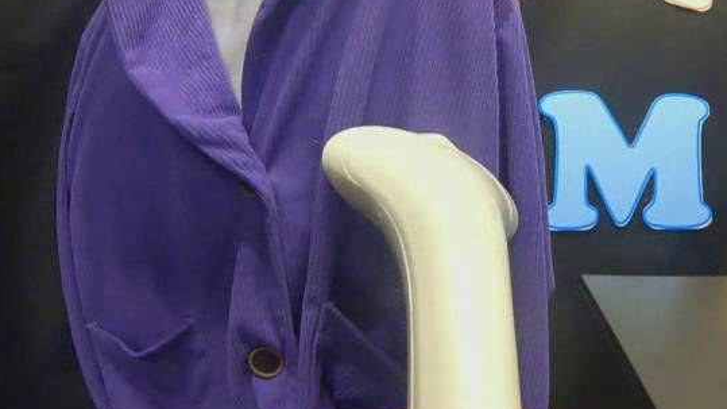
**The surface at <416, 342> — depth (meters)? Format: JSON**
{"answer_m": 0.118}

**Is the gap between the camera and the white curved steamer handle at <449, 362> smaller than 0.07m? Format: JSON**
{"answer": false}

